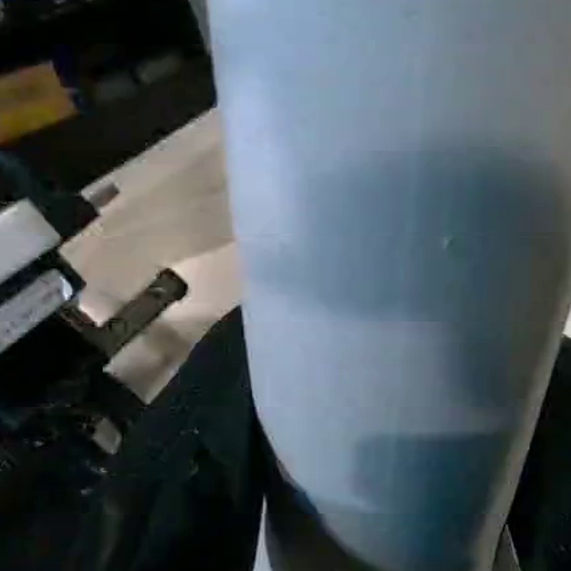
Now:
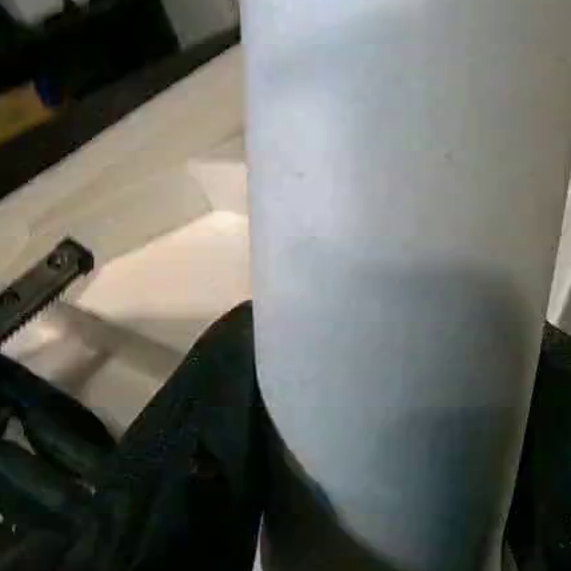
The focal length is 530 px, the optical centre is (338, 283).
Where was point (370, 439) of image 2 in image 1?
hidden
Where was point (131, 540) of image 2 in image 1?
on the gripper
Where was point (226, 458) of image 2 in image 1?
on the gripper
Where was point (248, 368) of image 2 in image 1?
on the gripper
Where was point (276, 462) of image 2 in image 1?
on the gripper
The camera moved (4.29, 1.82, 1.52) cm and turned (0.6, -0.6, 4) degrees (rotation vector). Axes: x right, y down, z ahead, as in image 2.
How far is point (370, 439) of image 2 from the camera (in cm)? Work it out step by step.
Match in image 1: hidden, so can't triangulate
Depth by eye: about 6.6 cm
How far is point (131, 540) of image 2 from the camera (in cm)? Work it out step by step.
Match in image 1: it moves with the camera, so can't triangulate
Depth by eye: about 5.4 cm
